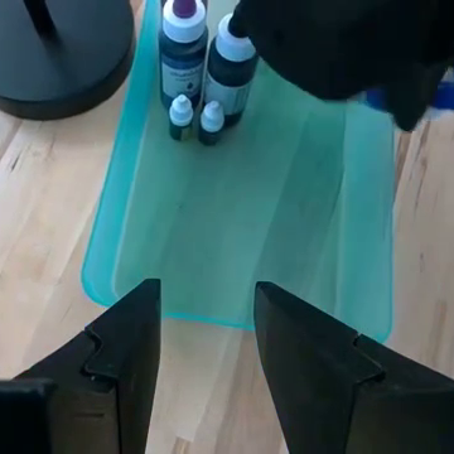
1. How far is the teal tray at <245, 227> laterally from where the fingertips are, in cm?
4.2cm right to line up with the teal tray at <245, 227>.
2. Find the depth of the teal tray at <245, 227>. I need it in cm.
That's 32.2cm.
